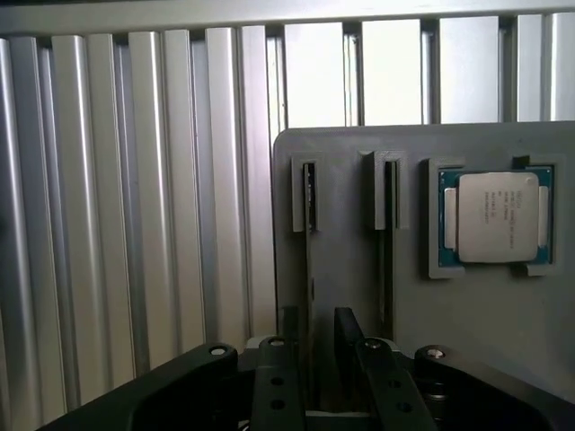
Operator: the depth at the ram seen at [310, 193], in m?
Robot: About 0.162 metres
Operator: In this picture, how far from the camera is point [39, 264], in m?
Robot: About 0.193 metres
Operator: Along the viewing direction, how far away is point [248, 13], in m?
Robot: About 0.183 metres
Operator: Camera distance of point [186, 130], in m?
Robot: About 0.188 metres
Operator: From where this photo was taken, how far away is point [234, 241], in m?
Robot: About 0.190 metres
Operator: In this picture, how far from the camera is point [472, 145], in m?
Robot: About 0.176 metres
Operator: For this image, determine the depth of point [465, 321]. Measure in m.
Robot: About 0.181 metres
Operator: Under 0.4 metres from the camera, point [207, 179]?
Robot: Yes
